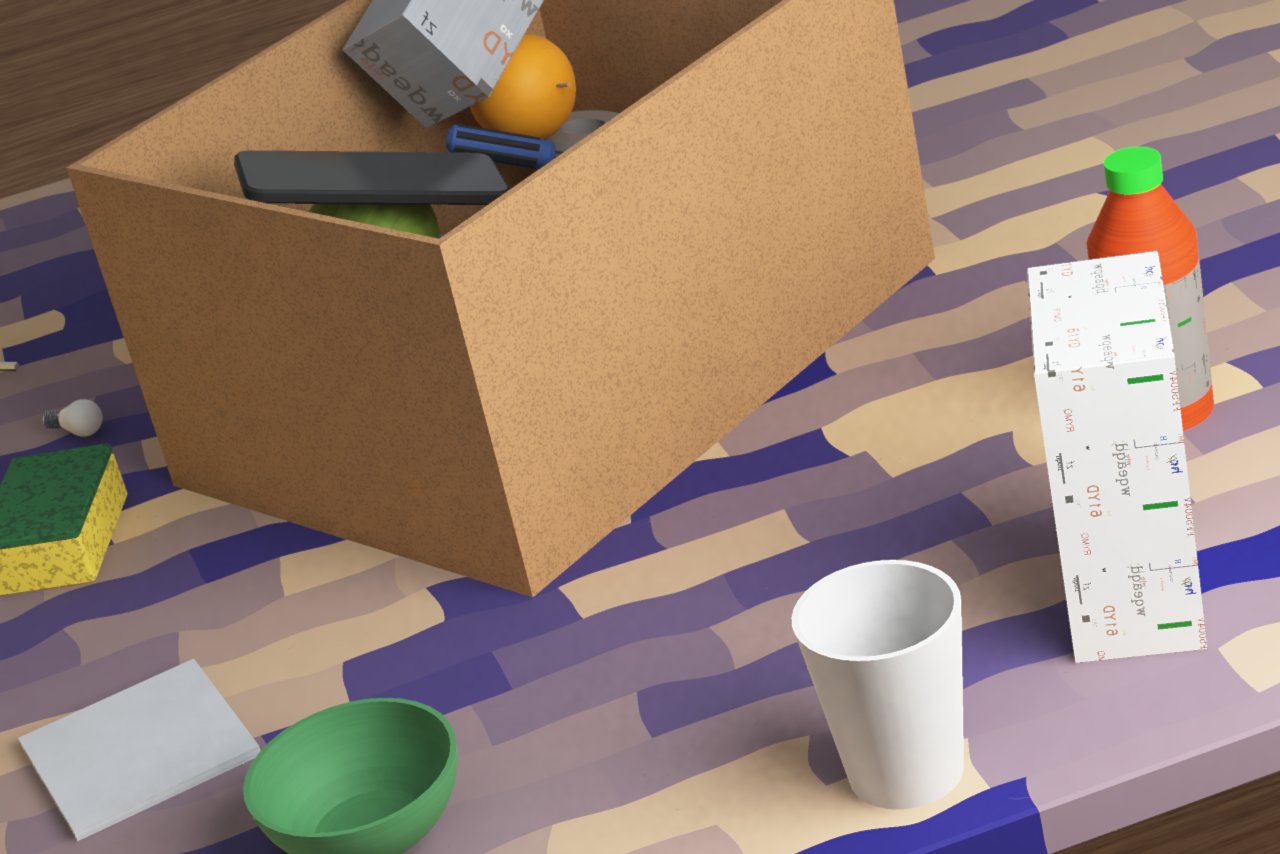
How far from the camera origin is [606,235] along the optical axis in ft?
4.830

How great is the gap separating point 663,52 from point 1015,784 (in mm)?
677

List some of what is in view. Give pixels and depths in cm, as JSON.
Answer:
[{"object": "sponge", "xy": [57, 517], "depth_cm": 158.5}, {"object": "screwdriver", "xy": [501, 146], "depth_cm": 167.6}]

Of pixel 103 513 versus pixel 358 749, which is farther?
pixel 103 513

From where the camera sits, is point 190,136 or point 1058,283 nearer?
point 1058,283

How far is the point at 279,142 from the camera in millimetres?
1674

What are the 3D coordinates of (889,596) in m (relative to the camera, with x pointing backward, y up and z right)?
(-1.279, -0.080, 0.118)

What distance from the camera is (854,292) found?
1.664 meters

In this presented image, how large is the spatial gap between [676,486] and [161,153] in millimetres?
366

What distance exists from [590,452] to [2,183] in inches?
116.55

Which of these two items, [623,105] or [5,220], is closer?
[623,105]

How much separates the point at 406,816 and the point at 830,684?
0.211 metres

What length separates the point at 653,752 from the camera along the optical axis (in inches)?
52.86

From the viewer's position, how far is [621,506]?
1.528 m

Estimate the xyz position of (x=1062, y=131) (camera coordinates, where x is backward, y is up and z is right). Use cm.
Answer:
(-184.6, 20.1, 28.8)

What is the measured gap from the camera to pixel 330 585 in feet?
5.035

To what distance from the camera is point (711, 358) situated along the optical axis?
1566 mm

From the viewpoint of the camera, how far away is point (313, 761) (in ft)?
4.437
